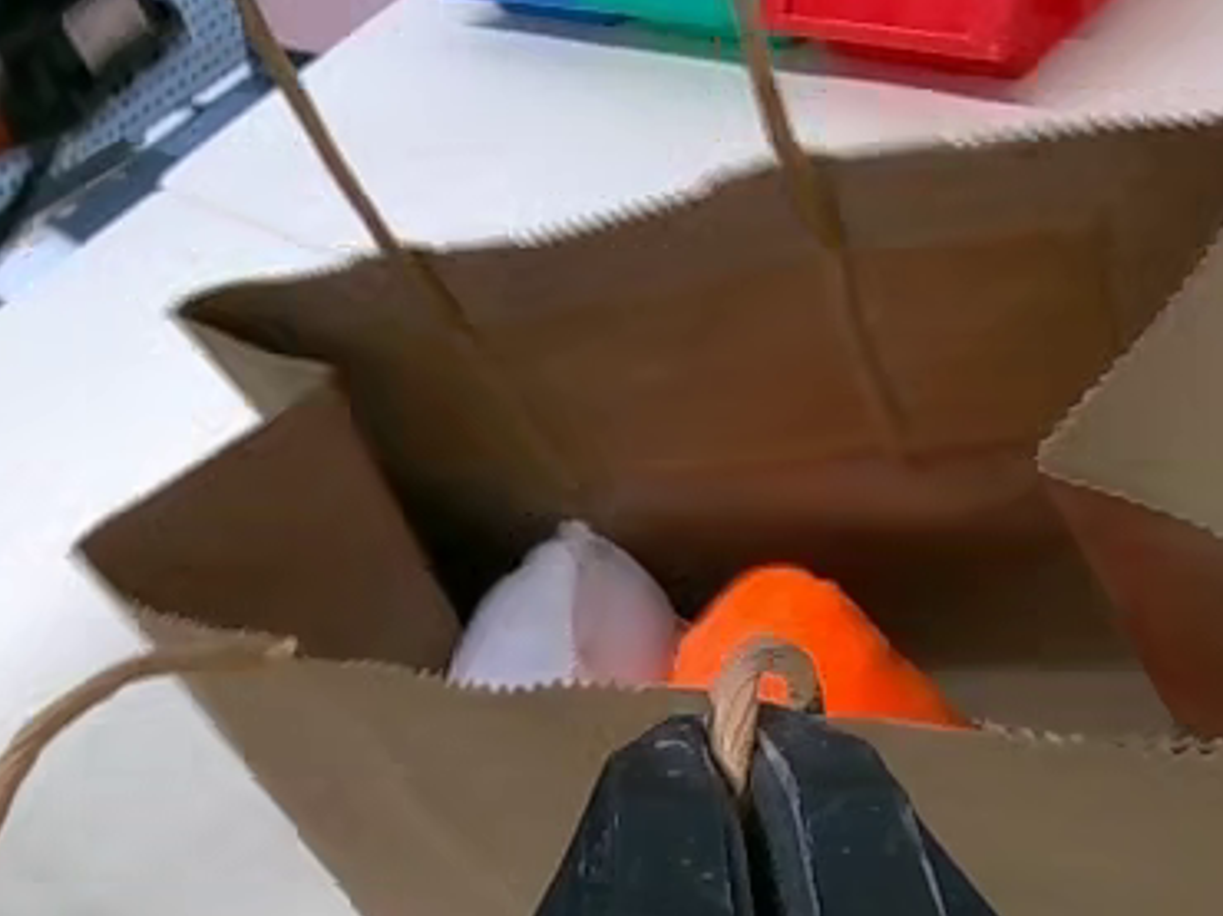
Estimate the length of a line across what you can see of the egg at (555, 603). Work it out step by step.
Physical size: about 4.4 cm
Edge pixels: (480, 603), (669, 603)
Size in pixels = 669 - 480 = 189 px
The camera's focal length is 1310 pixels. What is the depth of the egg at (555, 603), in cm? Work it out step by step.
Depth = focal length * physical size / size in pixels = 1310 * 4.4 / 189 = 30.5 cm
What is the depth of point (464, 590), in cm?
32.5
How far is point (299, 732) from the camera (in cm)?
20.4
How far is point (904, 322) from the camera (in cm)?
23.8
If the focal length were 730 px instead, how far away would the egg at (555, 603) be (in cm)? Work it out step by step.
Depth = focal length * physical size / size in pixels = 730 * 4.4 / 189 = 17.0 cm
